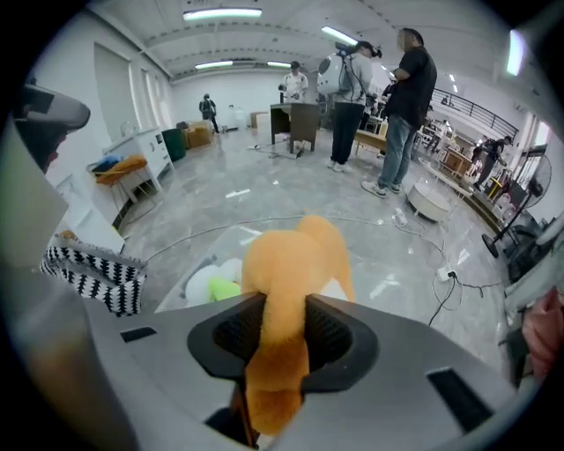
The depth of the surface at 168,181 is 5.0 ft.
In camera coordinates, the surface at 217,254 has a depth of 1.4 ft.
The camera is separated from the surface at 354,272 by 2.1 ft.
